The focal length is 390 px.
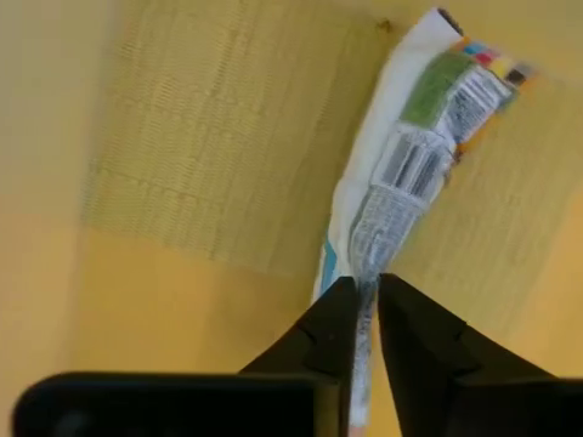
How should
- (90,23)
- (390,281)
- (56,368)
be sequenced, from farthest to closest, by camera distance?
(56,368) > (90,23) > (390,281)

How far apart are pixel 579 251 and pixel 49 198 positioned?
20.0cm

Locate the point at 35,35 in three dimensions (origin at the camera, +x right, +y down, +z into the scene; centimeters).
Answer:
(-7.8, -5.6, 12.6)

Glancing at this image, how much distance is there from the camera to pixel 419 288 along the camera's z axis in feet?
0.49

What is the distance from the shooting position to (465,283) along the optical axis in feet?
0.49

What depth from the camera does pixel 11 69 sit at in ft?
0.42

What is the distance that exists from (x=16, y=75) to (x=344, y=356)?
0.13 meters

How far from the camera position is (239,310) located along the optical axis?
14.5 centimetres

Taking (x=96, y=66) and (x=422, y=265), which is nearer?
(x=96, y=66)

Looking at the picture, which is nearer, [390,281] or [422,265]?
[390,281]

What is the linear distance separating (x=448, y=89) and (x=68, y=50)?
115 mm

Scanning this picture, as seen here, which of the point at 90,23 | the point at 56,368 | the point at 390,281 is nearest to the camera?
the point at 390,281

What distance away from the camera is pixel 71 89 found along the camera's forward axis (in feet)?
0.42

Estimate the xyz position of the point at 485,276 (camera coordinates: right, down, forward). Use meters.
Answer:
(0.077, 0.023, 0.151)

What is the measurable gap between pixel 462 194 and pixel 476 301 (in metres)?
0.04

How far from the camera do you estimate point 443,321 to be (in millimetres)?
73

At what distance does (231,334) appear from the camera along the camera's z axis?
5.77 inches

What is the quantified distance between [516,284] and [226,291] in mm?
115

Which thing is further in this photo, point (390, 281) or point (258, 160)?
point (258, 160)

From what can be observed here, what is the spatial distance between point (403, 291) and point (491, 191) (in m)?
0.08

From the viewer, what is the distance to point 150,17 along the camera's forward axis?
12.3 cm

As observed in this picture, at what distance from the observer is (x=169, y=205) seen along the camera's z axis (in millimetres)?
136

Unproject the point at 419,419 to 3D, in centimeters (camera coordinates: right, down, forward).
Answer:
(2.3, 3.6, 6.9)
